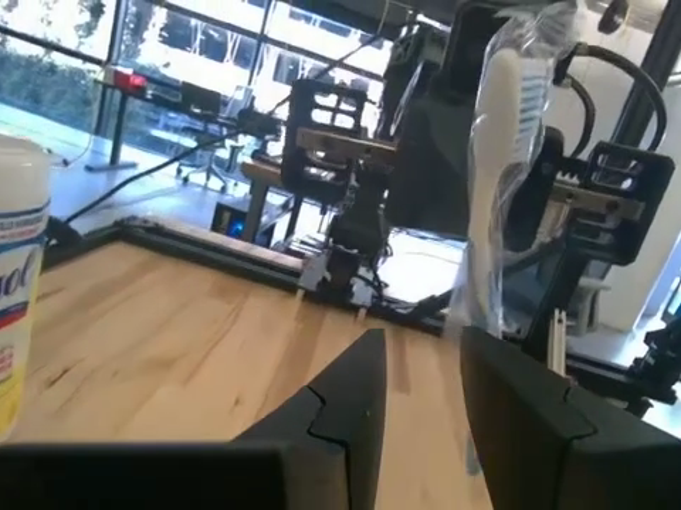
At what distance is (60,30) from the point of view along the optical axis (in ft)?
14.54

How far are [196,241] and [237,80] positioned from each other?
3.91 m

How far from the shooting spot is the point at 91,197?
3.51 metres

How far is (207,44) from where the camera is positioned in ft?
14.16

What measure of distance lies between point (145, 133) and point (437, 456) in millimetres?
4541

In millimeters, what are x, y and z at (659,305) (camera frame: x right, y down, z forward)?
(2944, 466, 3952)

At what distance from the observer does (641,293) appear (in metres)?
3.86

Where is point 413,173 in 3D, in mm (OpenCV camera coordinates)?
(33, -36, 201)

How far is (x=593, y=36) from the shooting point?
12.632ft

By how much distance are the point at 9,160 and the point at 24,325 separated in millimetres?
113

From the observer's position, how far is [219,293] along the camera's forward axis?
69.5 centimetres

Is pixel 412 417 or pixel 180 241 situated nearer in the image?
pixel 412 417

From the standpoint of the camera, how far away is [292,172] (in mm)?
242

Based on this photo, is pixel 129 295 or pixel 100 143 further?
pixel 100 143

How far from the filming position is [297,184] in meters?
0.24

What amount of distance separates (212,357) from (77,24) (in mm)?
4979

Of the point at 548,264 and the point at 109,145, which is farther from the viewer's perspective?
the point at 109,145
